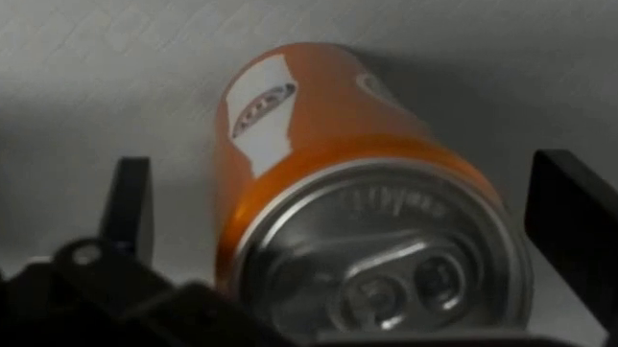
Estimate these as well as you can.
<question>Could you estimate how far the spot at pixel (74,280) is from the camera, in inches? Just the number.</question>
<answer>4</answer>
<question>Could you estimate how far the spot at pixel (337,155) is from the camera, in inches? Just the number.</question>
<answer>5</answer>
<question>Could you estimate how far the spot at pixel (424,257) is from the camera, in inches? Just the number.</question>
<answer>5</answer>
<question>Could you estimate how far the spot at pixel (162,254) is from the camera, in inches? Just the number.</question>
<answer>9</answer>
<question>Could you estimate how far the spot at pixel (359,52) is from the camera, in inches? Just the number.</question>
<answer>9</answer>
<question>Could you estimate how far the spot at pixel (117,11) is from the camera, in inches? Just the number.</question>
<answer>8</answer>
